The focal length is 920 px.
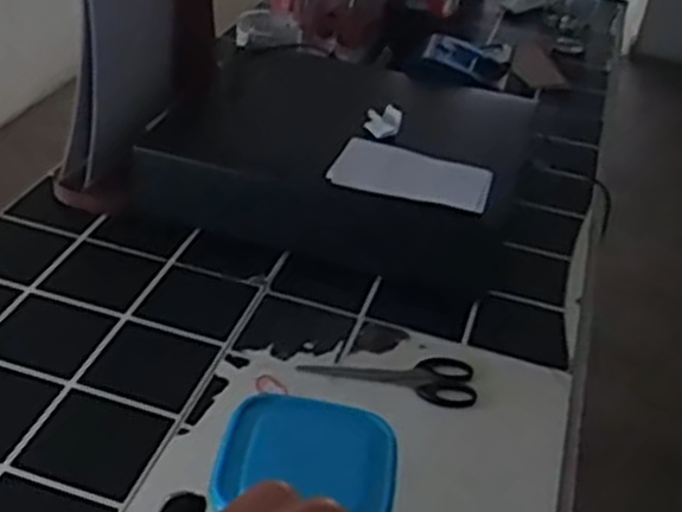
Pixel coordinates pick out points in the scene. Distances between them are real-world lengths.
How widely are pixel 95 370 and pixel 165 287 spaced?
0.414ft

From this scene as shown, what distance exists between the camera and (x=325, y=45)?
4.324 feet

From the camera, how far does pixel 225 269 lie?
3.010 ft

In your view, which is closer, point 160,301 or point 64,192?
point 160,301

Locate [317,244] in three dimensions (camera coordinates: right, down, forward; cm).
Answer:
(-2.4, -1.1, 92.0)

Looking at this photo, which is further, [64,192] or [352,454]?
[64,192]

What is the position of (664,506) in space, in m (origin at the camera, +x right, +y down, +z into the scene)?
(0.655, 0.509, 1.884)

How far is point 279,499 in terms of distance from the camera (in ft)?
0.83

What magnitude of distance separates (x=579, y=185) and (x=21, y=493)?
28.53 inches

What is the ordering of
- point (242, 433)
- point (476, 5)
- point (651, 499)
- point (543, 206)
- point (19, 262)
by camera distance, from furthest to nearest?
point (651, 499)
point (476, 5)
point (543, 206)
point (19, 262)
point (242, 433)

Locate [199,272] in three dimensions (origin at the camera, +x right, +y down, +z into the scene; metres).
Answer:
(-0.140, 0.016, 0.906)

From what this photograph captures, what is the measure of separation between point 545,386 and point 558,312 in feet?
0.38

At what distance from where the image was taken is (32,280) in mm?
843

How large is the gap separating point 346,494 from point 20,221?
57.4cm

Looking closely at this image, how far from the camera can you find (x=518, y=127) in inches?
44.41

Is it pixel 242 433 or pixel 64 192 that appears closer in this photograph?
pixel 242 433

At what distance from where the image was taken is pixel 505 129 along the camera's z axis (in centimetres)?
109.8

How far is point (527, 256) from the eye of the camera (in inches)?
37.47

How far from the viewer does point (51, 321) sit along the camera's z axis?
2.648 ft

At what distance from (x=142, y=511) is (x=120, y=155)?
410 mm

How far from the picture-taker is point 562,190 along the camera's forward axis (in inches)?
42.98

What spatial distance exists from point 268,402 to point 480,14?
115.1cm

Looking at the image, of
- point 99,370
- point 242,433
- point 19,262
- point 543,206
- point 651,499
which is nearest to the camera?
point 242,433
